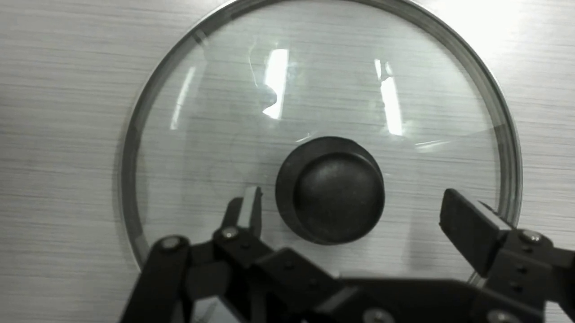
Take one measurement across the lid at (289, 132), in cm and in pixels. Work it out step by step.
True size ≈ 24.9 cm
Edge pixels: (129, 125), (518, 143)
Apparent size = √((518 − 129)² + (143 − 125)²) = 389 px
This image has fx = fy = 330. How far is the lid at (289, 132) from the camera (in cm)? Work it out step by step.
Depth = focal length × true size ÷ apparent size = 330 × 24.9 ÷ 389 = 21.1 cm
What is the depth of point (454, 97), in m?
0.215
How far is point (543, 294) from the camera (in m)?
0.084
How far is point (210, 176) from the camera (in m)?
0.211
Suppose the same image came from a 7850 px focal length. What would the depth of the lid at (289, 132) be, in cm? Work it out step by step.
Depth = focal length × true size ÷ apparent size = 7850 × 24.9 ÷ 389 = 502.5 cm
